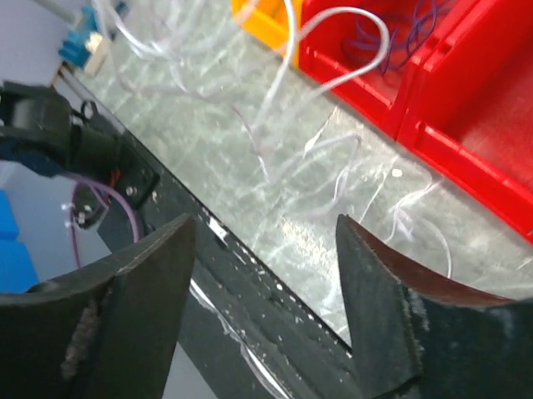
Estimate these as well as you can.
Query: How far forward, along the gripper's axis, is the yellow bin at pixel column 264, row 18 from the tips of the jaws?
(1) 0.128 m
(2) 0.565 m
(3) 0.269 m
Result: 3
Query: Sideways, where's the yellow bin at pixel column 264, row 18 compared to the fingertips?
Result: Left 0.011 m
